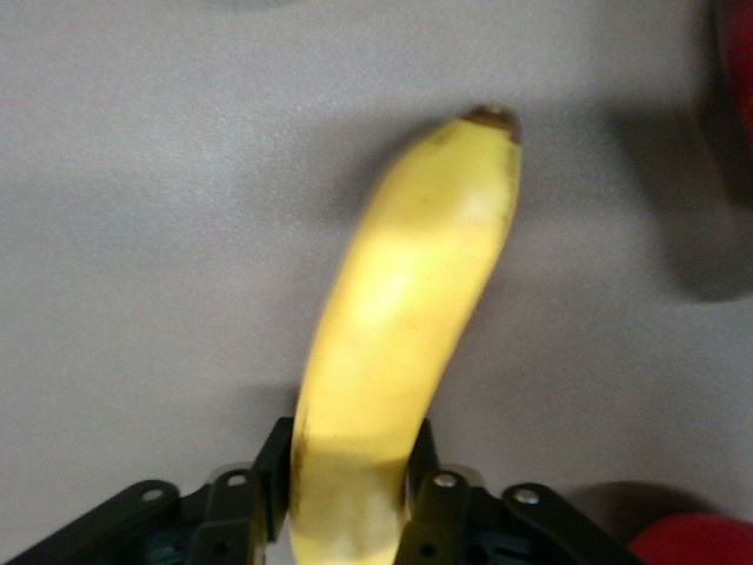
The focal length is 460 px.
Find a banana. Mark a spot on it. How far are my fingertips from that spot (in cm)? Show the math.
Where the fingertips would meet: pixel (351, 460), depth ≈ 16.4 cm
Banana: pixel (425, 250), depth ≈ 10.7 cm
Ahead = object depth - fingertip depth = 10.7 - 16.4 = -5.7 cm
Right of the fingertips ≈ 2.1 cm
Down from the fingertips ≈ -7.1 cm
Straight-line distance = sqrt(ahead^2 + right^2 + down^2) = sqrt((-5.7)^2 + 2.1^2 + (-7.1)^2) = 9.3 cm
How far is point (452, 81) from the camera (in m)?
0.129
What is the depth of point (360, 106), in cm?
13.3
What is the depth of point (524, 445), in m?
0.158
